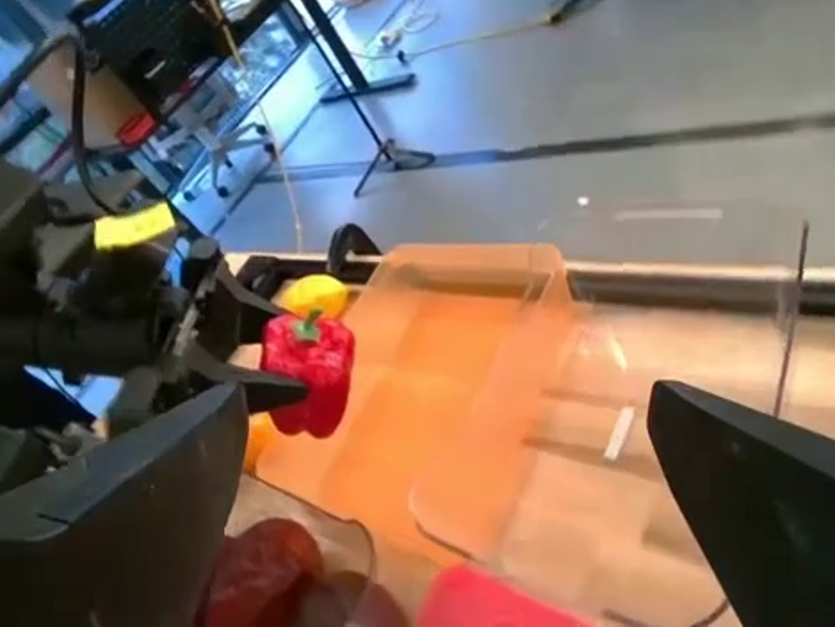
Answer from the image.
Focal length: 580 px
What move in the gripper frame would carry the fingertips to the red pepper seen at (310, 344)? Left by 0.073 m; down by 0.096 m; forward by 0.243 m.
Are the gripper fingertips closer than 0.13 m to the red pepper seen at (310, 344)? No.
